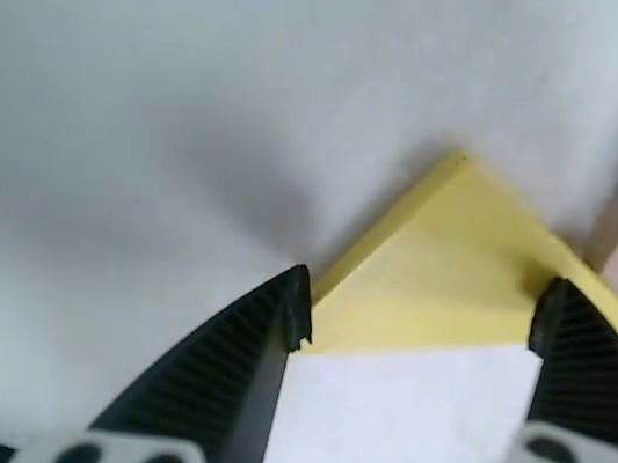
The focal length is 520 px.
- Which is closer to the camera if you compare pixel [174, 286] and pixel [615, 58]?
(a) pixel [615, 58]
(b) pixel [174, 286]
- a
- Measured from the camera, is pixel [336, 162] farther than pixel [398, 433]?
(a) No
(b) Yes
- a
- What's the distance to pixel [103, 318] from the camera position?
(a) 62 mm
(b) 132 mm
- b
